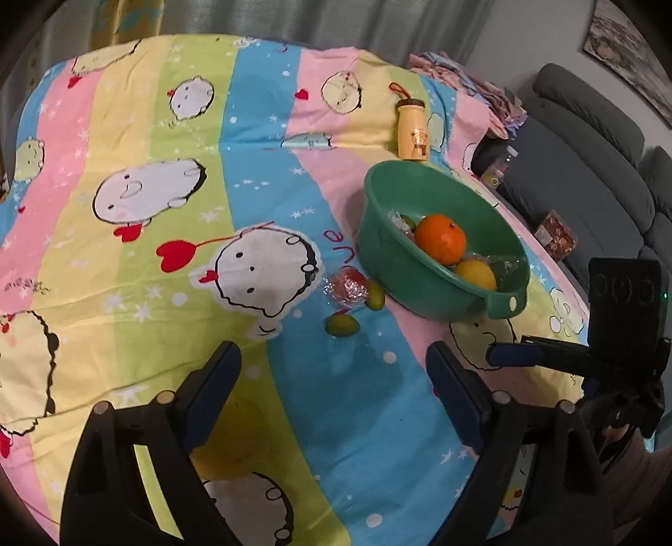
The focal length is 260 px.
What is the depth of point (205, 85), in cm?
29.2
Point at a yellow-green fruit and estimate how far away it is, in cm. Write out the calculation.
Position in the image: (341, 325)
Edges: (325, 325), (359, 325)
Size in the image = 359 - 325 = 34 px
True size: about 2.8 cm
Distance = focal length * true size / size in the image = 260 * 2.8 / 34 = 21.4 cm
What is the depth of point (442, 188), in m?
0.314
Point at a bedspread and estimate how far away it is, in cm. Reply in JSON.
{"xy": [185, 198], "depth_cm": 25.9}
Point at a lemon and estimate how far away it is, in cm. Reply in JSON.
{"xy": [474, 271], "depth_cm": 24.0}
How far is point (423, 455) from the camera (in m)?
0.150
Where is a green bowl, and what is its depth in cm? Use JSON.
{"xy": [416, 190], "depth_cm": 31.6}
